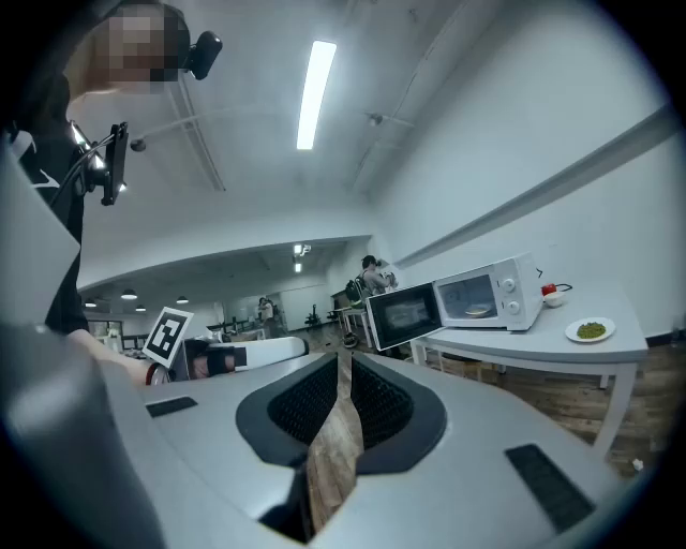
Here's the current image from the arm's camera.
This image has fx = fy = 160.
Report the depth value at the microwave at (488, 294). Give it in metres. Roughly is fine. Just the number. 0.7
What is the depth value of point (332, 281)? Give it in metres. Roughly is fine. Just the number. 4.7
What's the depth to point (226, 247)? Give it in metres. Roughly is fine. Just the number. 2.3
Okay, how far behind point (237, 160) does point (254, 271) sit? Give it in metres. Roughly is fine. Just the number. 2.5
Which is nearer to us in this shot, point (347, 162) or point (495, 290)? point (495, 290)
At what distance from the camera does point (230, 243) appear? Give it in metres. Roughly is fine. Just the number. 2.3
